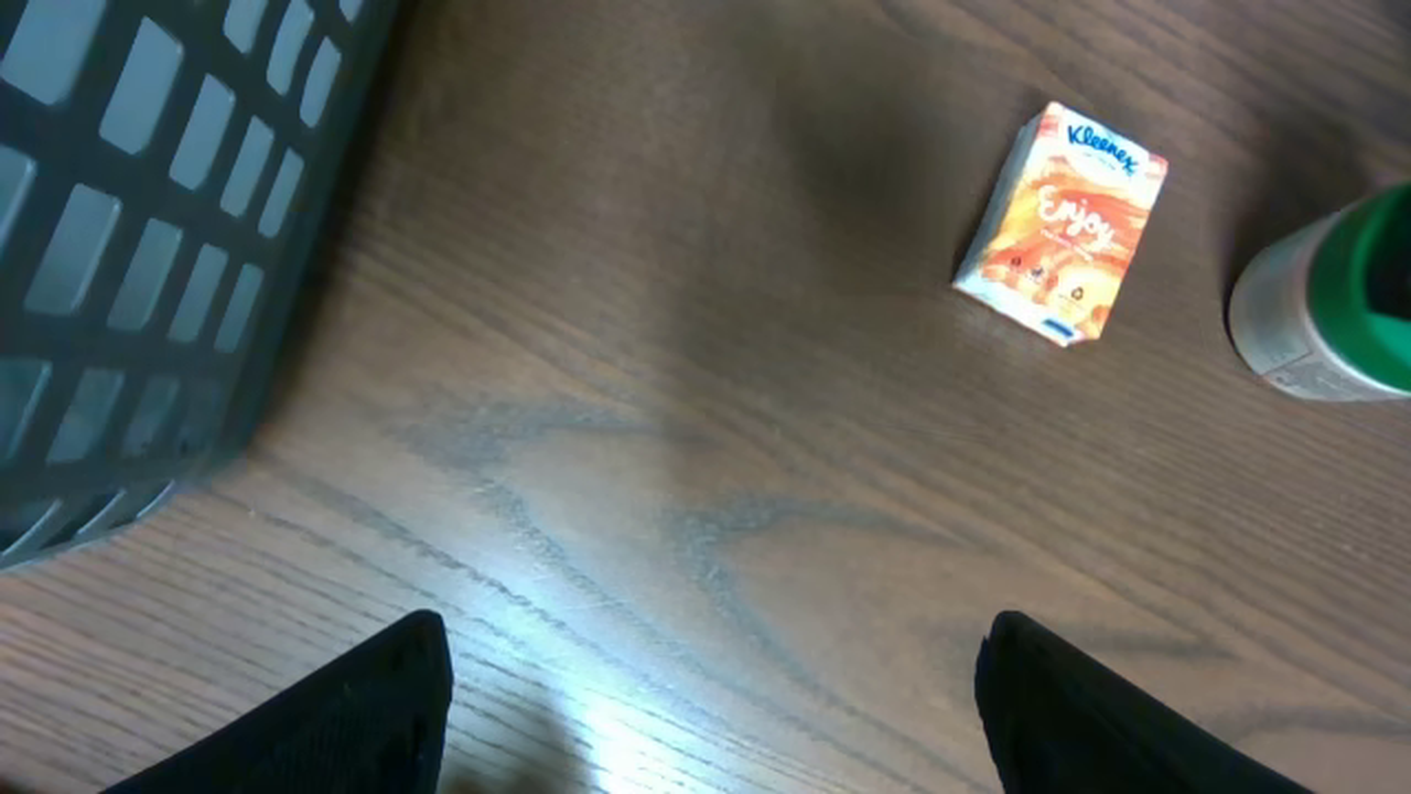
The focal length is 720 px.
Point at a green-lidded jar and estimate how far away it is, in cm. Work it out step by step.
Location: (1319, 305)
Endpoints: (1319, 221), (1319, 398)
Size in pixels = 398 - 221 = 177 px
Physical size ≈ 6.3 cm
Distance = focal length · physical size / size in pixels = 720 · 6.3 / 177 = 25.6 cm
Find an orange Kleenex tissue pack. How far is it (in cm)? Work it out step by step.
Location: (1046, 263)
Endpoints: (1021, 322), (1105, 128)
Size in pixels = √((1105 - 1021)² + (322 - 128)²) = 211 px
Physical size ≈ 7.5 cm
Distance = focal length · physical size / size in pixels = 720 · 7.5 / 211 = 25.6 cm
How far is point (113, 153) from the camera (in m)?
0.14
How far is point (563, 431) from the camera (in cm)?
26.3
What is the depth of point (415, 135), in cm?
26.7
